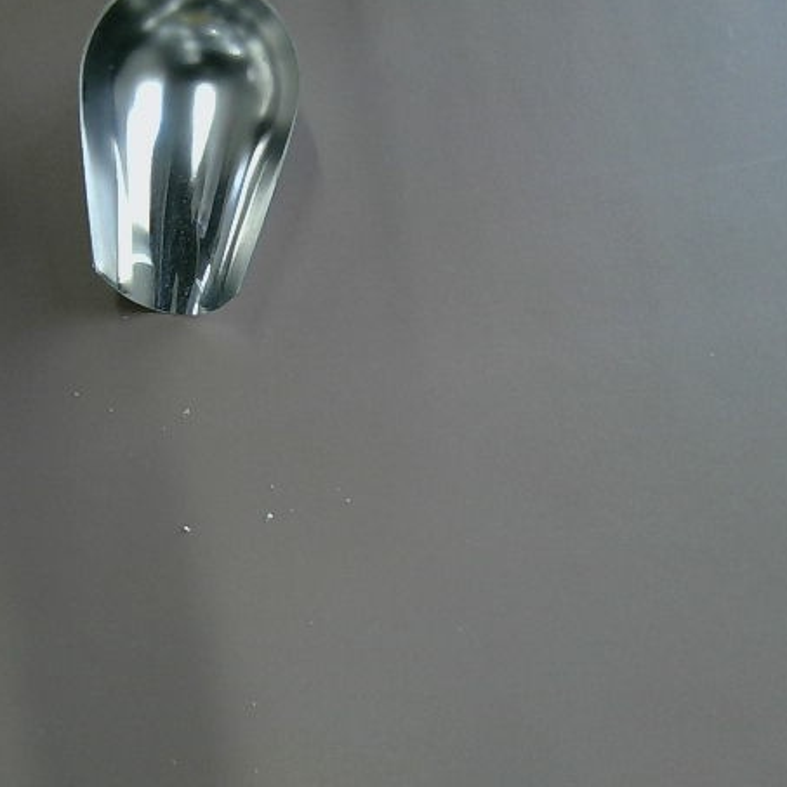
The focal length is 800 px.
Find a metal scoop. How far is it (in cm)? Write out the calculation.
Pixel: (188, 79)
Edge pixels: (82, 133), (289, 133)
Size in pixels = 289 - 82 = 207 px
Physical size: about 9.3 cm
Depth = focal length * physical size / size in pixels = 800 * 9.3 / 207 = 35.9 cm
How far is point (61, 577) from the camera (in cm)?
38.3
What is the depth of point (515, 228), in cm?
38.4
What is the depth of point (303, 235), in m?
0.387
